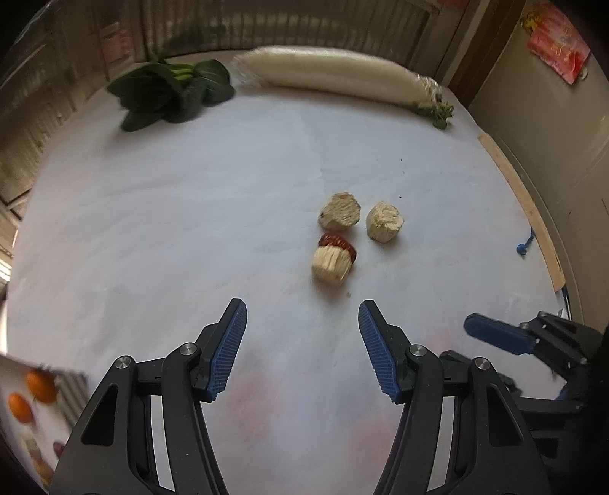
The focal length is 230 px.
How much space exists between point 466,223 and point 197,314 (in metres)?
0.27

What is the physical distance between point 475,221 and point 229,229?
0.26 metres

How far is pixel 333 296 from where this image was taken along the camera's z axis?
0.16 m

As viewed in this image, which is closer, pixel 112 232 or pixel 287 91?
pixel 112 232

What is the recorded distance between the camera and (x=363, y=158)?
0.23 metres

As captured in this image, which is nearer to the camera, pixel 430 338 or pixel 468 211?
pixel 430 338

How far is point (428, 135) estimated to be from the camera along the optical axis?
27.6cm

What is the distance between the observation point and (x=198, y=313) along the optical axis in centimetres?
14.2

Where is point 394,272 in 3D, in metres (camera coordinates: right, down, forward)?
(0.074, 0.018, 0.176)

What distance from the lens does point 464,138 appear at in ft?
1.00

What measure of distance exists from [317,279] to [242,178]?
108 mm

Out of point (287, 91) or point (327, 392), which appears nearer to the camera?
point (327, 392)

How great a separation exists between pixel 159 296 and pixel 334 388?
5.34 inches

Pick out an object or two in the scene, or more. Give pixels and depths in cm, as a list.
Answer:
- small red fruit (337, 241): 16.2 cm
- white tabletop (152, 213): 16.8 cm

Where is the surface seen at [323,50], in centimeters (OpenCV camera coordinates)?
(2.9, -26.3, 22.8)

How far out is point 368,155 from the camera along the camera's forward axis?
0.23 metres

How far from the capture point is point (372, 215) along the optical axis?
0.18m
